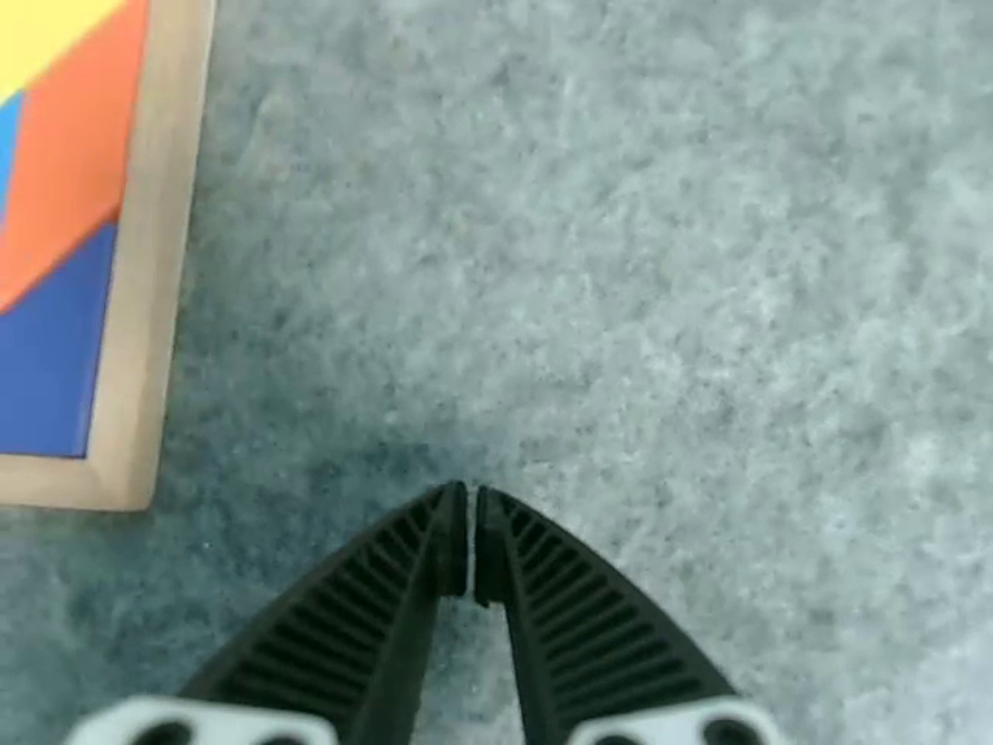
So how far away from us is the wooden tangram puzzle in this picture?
5.8 inches.
